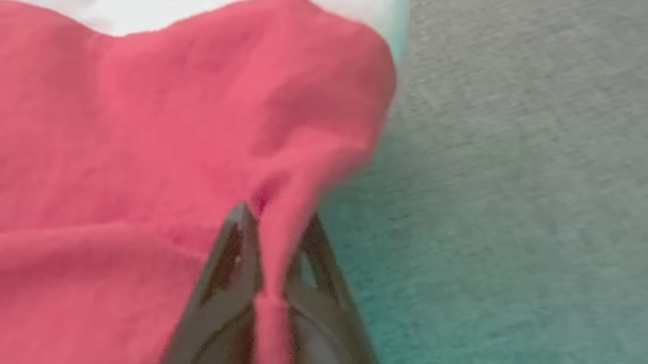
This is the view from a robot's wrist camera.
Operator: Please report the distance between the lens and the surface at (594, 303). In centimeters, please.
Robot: 11.9 cm.
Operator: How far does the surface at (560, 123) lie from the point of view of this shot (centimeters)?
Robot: 14.5 cm.
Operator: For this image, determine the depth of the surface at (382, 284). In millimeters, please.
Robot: 127 mm.
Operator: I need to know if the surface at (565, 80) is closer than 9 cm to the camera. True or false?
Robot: False.
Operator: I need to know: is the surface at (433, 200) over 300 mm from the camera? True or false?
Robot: False.
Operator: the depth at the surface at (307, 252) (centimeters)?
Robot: 8.8 cm.
